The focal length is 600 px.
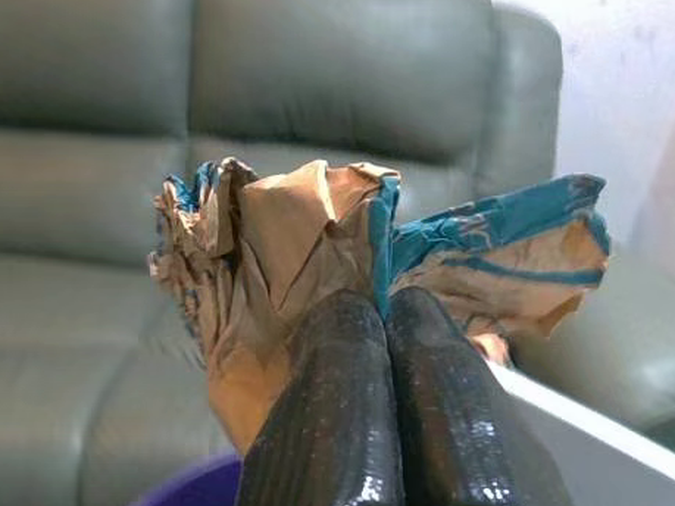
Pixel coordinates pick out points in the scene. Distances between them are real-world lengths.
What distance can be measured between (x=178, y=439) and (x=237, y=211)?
607 mm

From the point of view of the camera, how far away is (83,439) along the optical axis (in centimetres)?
66.4

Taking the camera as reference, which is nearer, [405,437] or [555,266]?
[405,437]

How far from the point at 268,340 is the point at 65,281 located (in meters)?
0.901

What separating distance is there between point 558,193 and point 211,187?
0.245ft

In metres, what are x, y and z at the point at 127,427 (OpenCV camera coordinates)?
(-0.245, 0.203, 0.678)

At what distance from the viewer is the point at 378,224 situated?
104 mm

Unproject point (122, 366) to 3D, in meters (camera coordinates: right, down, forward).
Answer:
(-0.287, 0.152, 0.783)

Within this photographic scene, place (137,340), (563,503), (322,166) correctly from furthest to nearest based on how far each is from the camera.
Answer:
(137,340), (322,166), (563,503)

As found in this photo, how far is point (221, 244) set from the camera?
13.5 centimetres

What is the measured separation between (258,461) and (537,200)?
0.083 m

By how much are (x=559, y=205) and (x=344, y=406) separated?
78 mm

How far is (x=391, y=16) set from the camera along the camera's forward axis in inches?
39.79

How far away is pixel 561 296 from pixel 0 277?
3.184 ft

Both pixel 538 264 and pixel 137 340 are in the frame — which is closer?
pixel 538 264

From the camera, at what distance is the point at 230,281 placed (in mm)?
137

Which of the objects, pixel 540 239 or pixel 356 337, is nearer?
pixel 356 337

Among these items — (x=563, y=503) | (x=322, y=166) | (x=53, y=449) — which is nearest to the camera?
(x=563, y=503)

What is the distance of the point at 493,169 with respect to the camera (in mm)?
1107

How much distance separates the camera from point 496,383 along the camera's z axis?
2.69 inches

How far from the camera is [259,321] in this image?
131 millimetres

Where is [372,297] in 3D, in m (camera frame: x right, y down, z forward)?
(0.006, 0.008, 0.104)

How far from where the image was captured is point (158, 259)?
155 mm
